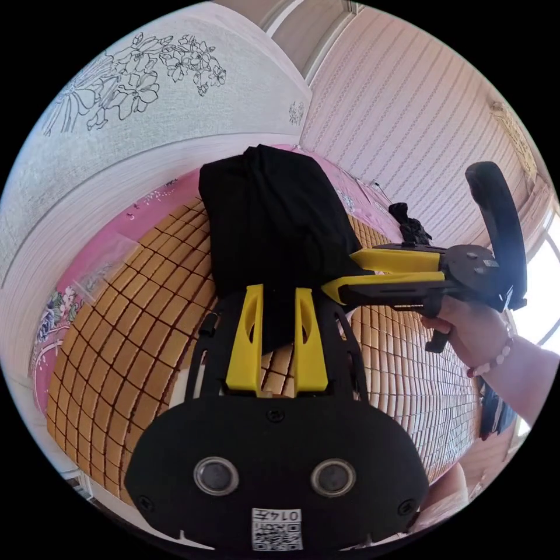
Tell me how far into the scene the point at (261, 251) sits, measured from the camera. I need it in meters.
0.177 meters
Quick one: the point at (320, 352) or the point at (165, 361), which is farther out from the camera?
the point at (165, 361)
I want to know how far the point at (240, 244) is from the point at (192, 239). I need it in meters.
0.098 meters
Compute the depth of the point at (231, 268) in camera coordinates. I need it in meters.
0.185 meters
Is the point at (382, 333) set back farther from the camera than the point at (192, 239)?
yes
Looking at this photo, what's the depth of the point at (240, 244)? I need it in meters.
0.187 meters
